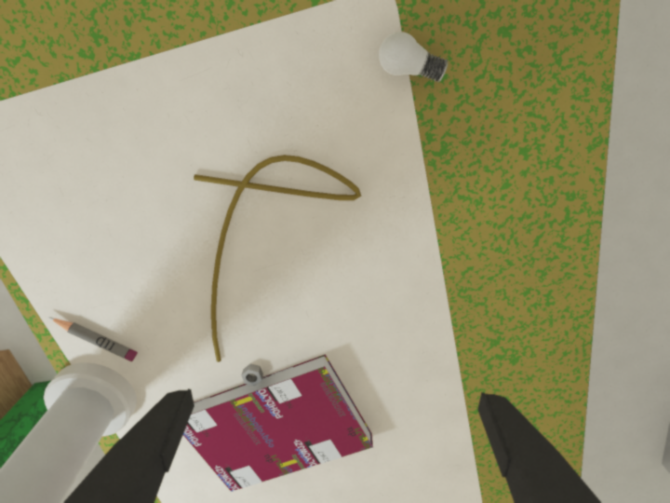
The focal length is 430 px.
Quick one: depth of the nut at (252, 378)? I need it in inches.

About 18.0 inches.

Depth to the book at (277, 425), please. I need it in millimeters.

About 464 millimeters.

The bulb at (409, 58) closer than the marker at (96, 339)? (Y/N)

Y.

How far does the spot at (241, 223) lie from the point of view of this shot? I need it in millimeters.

About 385 millimeters.

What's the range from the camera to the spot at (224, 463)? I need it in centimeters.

About 49.1 centimeters.

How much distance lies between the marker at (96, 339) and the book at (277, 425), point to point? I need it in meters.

About 0.207 meters.

